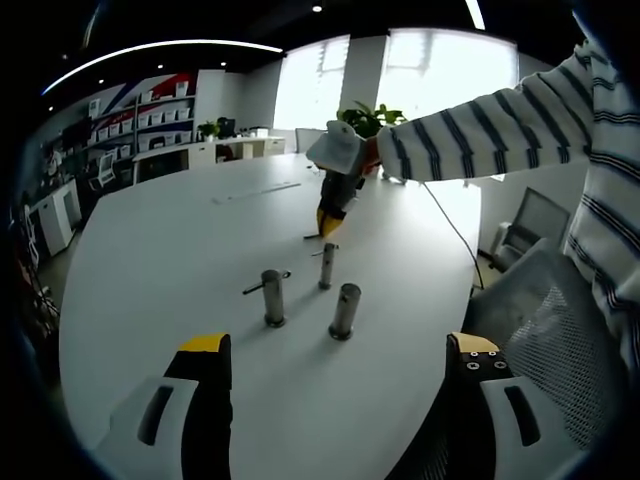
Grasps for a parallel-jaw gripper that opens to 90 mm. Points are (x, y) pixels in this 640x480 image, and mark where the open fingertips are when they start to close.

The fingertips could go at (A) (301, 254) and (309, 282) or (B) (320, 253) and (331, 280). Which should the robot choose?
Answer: B

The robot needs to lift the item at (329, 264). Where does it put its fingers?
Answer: [[319, 257], [337, 274]]

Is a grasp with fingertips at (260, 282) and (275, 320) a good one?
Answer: Yes

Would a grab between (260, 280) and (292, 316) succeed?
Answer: Yes

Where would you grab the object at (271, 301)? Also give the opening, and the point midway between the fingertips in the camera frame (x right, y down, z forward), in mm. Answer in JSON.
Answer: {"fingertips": [[230, 310], [306, 290]], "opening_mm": 83, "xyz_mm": [-66, 56, 201]}

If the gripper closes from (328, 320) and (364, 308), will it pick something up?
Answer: Yes

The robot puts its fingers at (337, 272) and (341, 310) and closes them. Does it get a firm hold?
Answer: No

